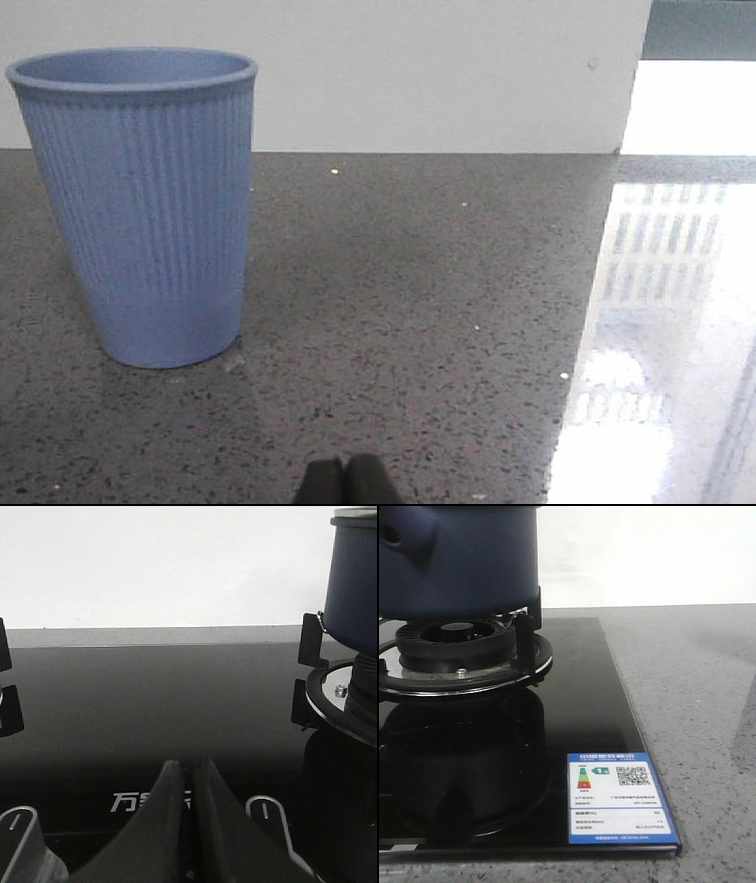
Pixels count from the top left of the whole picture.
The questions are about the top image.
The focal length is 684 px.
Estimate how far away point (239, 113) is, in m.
0.226
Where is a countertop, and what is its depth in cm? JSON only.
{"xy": [431, 323], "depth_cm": 30.7}
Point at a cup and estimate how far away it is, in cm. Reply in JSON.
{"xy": [144, 211], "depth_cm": 22.0}
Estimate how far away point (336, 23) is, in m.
0.500
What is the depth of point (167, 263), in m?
0.234
